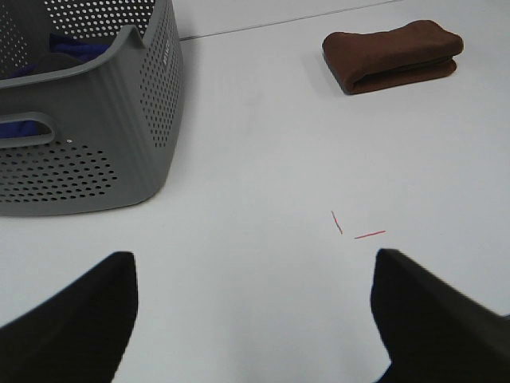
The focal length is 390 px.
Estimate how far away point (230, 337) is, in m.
0.35
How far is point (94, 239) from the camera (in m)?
0.43
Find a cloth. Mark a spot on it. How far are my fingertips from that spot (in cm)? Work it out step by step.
Where the fingertips would meet: at (253, 277), depth ≈ 12.1 cm
Cloth: at (415, 52), depth ≈ 54.0 cm
Ahead = object depth - fingertip depth = 54.0 - 12.1 = 41.9 cm
Right of the fingertips ≈ 22.1 cm
Down from the fingertips ≈ -19.8 cm
Distance = √(ahead² + right² + down²) = √(41.9² + 22.1² + (-19.8)²) = 51.3 cm
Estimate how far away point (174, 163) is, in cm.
50.2
